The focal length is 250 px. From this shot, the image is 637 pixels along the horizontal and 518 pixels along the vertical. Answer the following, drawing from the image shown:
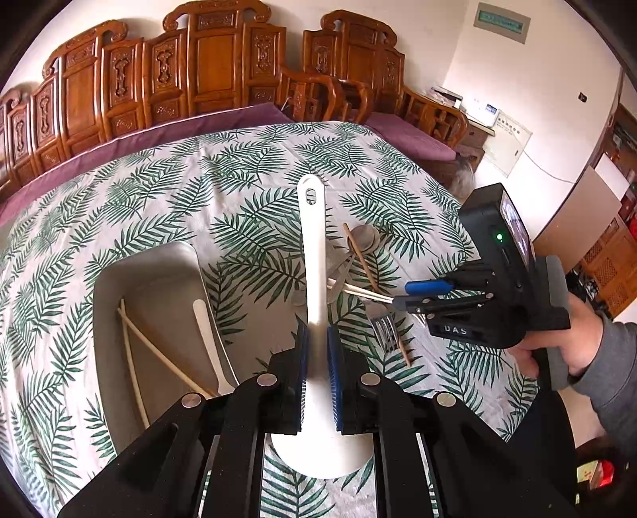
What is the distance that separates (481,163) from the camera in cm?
141.5

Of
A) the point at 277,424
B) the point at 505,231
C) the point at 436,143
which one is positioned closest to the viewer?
the point at 277,424

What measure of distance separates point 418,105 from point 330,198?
1.325 meters

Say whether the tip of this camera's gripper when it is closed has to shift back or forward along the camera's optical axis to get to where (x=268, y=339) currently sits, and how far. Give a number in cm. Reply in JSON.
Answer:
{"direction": "forward", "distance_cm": 10.3}

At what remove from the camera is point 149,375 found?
18.1cm

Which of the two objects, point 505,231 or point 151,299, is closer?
point 505,231

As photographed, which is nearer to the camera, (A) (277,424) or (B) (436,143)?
(A) (277,424)

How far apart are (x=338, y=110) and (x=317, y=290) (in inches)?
30.73

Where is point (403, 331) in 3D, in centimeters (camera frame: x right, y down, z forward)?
(9.8, 6.9, 26.4)

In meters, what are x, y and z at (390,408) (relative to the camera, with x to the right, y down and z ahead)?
(0.022, 0.042, 0.065)

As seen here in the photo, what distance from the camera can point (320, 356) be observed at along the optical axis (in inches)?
4.48

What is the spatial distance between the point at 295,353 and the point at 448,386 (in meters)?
0.223

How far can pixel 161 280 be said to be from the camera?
0.238 m

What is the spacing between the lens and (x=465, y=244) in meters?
0.389

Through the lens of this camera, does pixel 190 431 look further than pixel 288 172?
No

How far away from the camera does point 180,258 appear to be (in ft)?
0.755

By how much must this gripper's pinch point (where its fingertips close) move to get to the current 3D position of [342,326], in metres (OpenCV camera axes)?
(0.027, 0.025, 0.126)

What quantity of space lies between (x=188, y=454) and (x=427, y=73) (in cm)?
211.9

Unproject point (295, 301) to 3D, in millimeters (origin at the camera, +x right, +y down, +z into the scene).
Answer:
(-25, 33, 265)

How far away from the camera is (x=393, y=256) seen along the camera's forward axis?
13.19 inches

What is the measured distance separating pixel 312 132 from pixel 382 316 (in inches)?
20.87

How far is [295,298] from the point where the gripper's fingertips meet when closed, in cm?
13.9

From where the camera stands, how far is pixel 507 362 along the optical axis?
0.826 ft

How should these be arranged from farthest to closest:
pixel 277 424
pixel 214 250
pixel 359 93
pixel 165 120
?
pixel 165 120
pixel 359 93
pixel 214 250
pixel 277 424

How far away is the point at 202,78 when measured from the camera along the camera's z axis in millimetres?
779

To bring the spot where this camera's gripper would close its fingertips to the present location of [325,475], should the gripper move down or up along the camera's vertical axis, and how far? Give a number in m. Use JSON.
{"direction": "down", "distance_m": 0.078}

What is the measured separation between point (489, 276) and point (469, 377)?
0.130 meters
